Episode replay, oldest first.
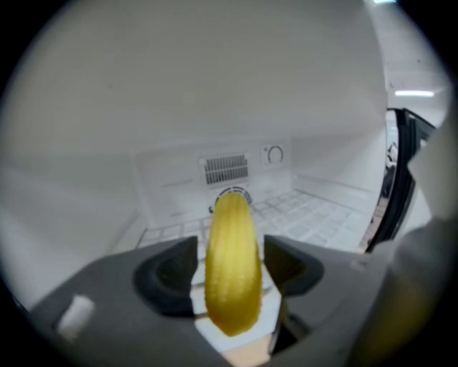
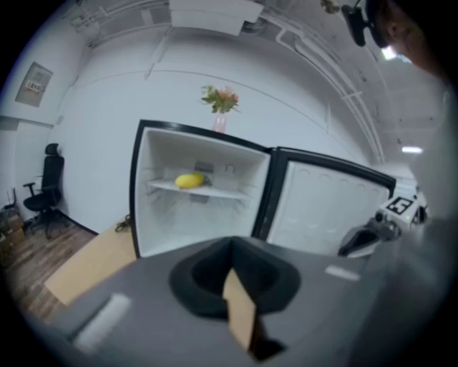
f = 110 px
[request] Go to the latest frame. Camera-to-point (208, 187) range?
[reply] 43.5 cm or so.
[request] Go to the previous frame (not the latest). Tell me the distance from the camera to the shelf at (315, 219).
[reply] 14.2 cm or so.
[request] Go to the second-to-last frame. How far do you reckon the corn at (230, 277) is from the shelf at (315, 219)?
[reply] Around 15.7 cm, point to point.
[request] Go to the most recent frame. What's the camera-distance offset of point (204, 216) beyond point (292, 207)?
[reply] Point (204, 216) sits 23.9 cm further back.
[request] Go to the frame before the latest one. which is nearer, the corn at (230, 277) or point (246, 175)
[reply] The corn at (230, 277) is closest.
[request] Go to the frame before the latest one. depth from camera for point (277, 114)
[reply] 19.5 cm from the camera.
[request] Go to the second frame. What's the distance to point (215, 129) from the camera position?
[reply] I'd estimate 40.3 cm.
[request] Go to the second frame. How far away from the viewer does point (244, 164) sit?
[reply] It's 47.4 cm away.
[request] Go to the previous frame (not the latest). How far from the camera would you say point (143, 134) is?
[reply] I'd estimate 14.5 cm.
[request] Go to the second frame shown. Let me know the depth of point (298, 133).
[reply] I'd estimate 114.5 cm.
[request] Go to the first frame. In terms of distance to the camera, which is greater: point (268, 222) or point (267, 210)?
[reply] Probably point (267, 210).
